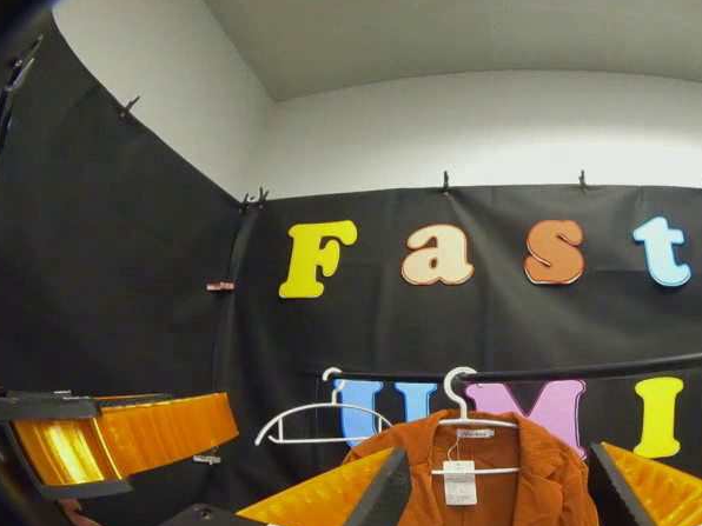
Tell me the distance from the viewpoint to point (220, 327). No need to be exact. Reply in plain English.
The depth is 1312 mm.
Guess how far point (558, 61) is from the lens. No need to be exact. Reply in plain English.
I'd say 1833 mm.
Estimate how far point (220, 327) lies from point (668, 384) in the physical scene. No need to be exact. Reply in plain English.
~1492 mm
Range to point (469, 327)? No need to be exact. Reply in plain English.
Somewhere near 1049 mm.
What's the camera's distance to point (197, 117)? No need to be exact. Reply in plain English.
Close to 1892 mm.
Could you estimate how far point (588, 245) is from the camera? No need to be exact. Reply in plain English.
1017 mm from the camera.
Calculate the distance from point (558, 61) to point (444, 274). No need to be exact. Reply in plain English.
1921 mm
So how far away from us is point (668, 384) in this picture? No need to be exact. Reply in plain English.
740 mm or so.
